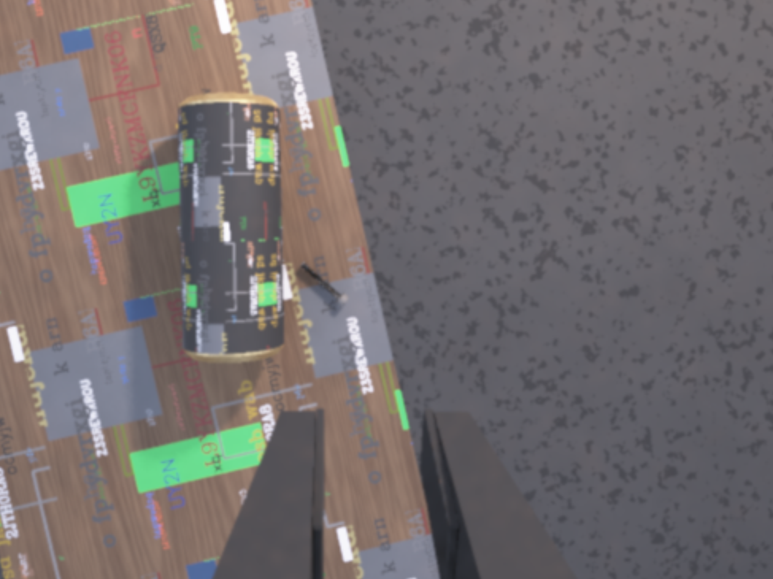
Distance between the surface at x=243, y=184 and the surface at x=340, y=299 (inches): 3.6
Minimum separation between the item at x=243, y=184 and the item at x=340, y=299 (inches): 0.6
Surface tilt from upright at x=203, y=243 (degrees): 65
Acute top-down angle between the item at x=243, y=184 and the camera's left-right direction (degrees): 89
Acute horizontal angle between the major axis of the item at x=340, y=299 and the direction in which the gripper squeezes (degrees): 42
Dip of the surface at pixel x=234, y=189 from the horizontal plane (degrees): 11
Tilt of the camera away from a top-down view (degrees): 8
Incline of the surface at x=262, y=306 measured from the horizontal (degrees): 41
